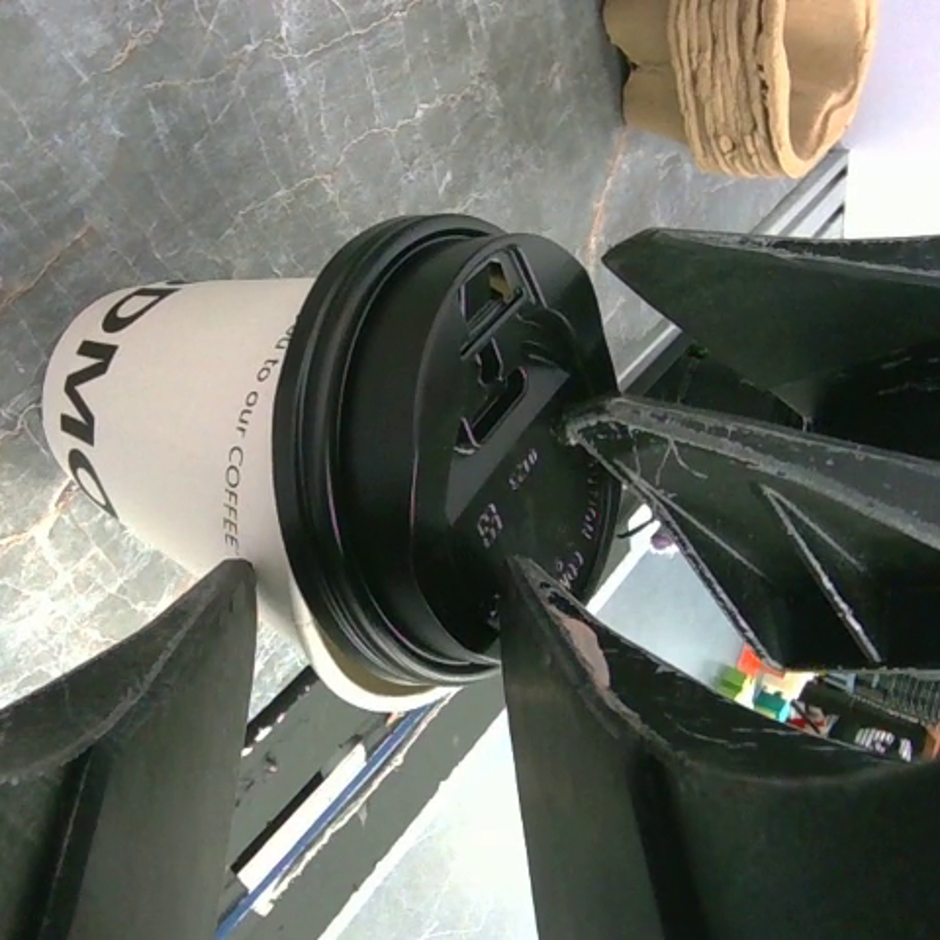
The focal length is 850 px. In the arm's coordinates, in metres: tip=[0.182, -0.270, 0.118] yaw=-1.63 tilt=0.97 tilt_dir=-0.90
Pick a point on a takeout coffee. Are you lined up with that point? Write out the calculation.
Takeout coffee: pixel (169, 422)
Spot straight below the gripper: (374, 578)
Gap right in the image: about -0.009 m
Gap up in the image: about 0.023 m
Image right, in the arm's axes = (cos(yaw), sin(yaw)) = (cos(-1.63), sin(-1.63)) = (-0.059, -0.998)
Image up, in the arm's axes = (-sin(yaw), cos(yaw)) = (0.998, -0.059)
Move = gap right * image right + gap up * image up = -0.009 * (-0.059, -0.998) + 0.023 * (0.998, -0.059) = (0.023, 0.008) m
New position = tip + move = (0.182, -0.270) + (0.023, 0.008) = (0.205, -0.262) m
Length of the move = sqrt(0.023^2 + 0.008^2) = 0.024 m
Lined up (within 0.02 m)? 0.024 >= 0.02, so no
